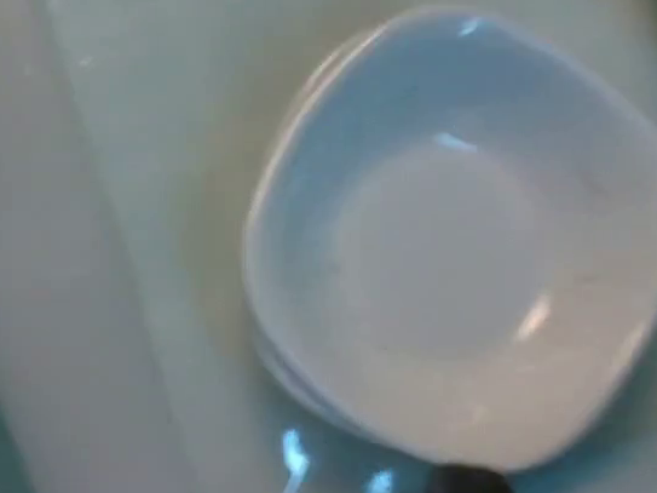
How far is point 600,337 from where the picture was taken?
About 0.376 m
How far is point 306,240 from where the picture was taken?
About 0.358 m
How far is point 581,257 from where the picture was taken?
About 0.379 m
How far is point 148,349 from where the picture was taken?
About 0.223 m
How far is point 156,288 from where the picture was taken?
About 0.348 m
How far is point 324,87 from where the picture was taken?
About 0.347 m
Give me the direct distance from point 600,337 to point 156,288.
About 0.150 m
